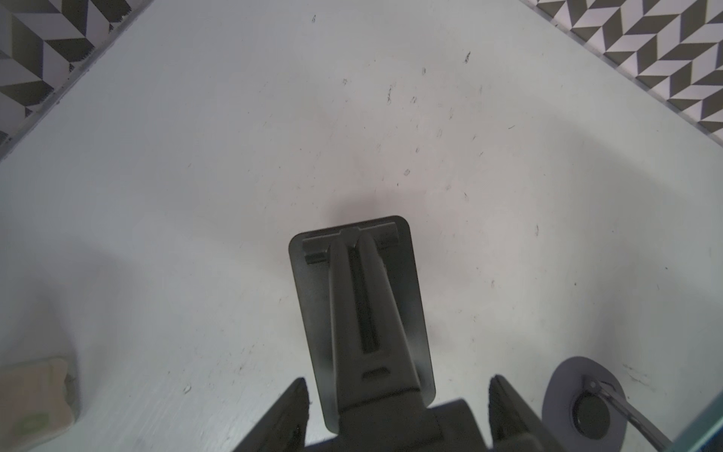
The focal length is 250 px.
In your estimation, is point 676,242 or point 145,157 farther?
point 676,242

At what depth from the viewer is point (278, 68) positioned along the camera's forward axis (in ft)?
0.73

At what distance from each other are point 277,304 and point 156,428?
0.10 m

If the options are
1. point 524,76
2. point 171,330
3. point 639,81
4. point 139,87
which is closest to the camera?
point 171,330

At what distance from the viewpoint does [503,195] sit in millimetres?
240

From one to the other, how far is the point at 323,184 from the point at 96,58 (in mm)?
196

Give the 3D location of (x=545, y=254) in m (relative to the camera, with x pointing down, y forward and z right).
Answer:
(0.006, 0.238, 0.145)

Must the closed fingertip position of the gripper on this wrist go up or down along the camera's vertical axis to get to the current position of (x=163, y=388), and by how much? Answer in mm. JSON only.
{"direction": "down", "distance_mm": 37}

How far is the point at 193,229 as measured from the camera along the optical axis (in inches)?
7.37

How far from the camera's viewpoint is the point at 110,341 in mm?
167

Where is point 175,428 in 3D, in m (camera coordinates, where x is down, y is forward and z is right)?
(0.111, 0.165, -0.141)

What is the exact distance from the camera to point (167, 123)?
197 mm

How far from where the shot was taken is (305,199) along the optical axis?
0.21m

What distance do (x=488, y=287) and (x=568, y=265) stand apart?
0.09 metres

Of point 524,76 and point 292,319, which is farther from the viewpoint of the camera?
point 524,76

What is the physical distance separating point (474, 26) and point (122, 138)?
0.34 m

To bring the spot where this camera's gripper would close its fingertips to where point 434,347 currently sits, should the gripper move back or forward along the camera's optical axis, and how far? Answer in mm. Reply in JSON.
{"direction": "forward", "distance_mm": 110}

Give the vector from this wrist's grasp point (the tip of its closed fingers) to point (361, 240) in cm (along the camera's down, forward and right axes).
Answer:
(-5.4, 2.9, -1.3)

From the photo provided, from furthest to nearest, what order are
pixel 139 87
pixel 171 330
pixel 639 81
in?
1. pixel 639 81
2. pixel 139 87
3. pixel 171 330

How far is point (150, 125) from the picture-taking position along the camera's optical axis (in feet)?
0.64

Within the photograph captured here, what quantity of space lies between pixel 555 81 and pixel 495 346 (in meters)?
0.27

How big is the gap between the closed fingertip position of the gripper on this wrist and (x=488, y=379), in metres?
0.15

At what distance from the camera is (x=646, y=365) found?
0.784ft

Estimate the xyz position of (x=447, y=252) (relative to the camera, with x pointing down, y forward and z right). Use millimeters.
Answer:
(4, 220, 51)

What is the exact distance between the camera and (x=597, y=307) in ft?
0.78

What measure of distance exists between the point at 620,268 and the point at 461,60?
25.1 centimetres

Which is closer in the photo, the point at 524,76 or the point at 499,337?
the point at 499,337
